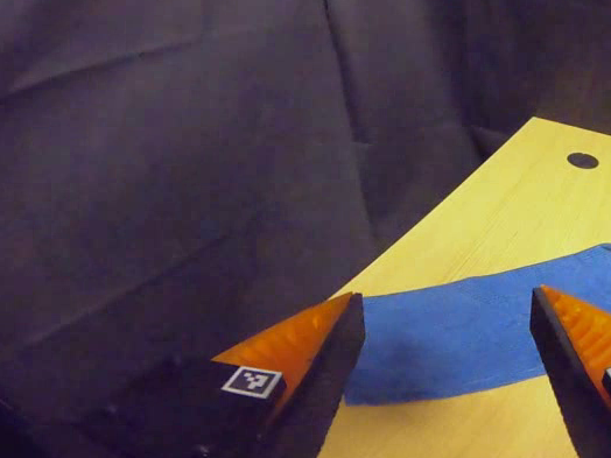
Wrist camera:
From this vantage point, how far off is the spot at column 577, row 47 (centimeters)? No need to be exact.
41

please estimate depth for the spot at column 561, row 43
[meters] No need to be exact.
0.43

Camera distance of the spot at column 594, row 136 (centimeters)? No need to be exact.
48

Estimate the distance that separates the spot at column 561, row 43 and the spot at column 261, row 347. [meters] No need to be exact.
0.66

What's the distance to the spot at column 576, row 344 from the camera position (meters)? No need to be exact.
0.08

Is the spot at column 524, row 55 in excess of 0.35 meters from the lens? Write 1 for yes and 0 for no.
1

